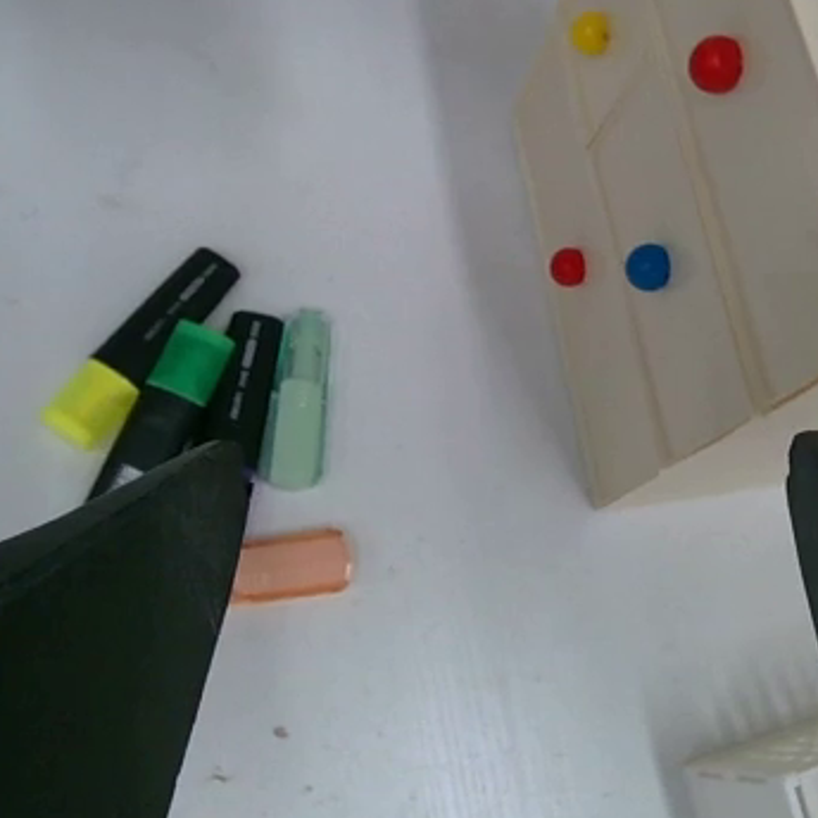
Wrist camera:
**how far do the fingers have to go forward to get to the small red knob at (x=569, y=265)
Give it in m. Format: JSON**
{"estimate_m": 0.232}

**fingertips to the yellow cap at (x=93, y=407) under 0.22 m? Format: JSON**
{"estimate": false}

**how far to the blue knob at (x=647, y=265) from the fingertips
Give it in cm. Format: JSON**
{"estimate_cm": 22.7}

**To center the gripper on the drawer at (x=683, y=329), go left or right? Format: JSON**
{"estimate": "right"}

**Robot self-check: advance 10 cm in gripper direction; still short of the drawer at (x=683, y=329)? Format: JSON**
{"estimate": true}

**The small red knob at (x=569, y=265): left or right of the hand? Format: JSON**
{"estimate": "right"}

